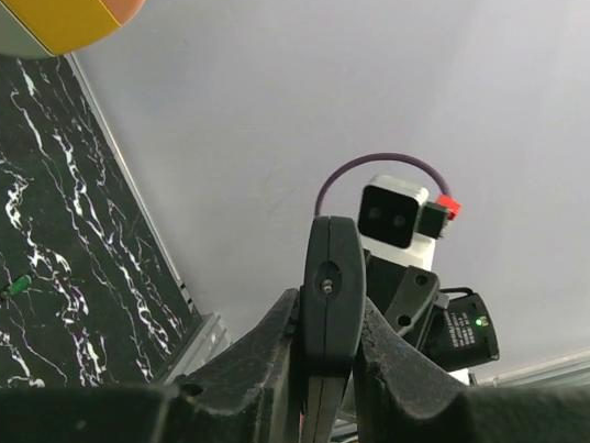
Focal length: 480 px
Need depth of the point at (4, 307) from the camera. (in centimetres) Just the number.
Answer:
47.4
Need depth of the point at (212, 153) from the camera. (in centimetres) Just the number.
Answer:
80.1
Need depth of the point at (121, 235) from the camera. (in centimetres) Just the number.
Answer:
69.8
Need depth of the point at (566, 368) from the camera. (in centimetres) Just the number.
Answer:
80.5
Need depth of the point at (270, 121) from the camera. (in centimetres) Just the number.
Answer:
77.1
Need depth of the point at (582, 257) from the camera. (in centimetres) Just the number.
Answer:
75.6
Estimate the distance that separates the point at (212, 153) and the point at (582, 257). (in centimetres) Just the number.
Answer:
64.3
